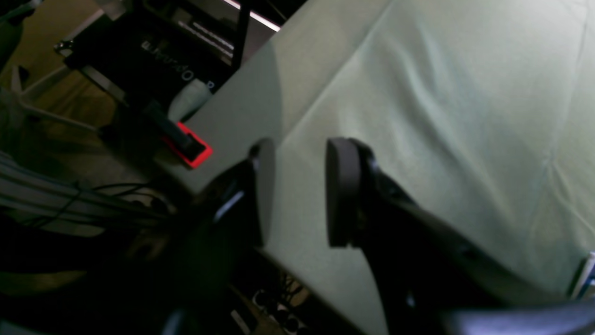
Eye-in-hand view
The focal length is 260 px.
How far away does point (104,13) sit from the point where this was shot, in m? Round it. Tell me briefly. The z-distance from the camera to point (104,13) is 1.02 m.
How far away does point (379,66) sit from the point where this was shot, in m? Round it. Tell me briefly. The z-distance from the camera to point (379,66) is 0.31 m.
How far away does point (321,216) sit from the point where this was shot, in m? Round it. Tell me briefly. The z-distance from the camera to point (321,216) is 0.26 m.
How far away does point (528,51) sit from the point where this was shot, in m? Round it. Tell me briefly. The z-distance from the camera to point (528,51) is 0.31 m.
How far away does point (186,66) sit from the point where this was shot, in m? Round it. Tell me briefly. The z-distance from the camera to point (186,66) is 0.90 m.
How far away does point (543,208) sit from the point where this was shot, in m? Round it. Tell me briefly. The z-distance from the camera to point (543,208) is 0.25 m.
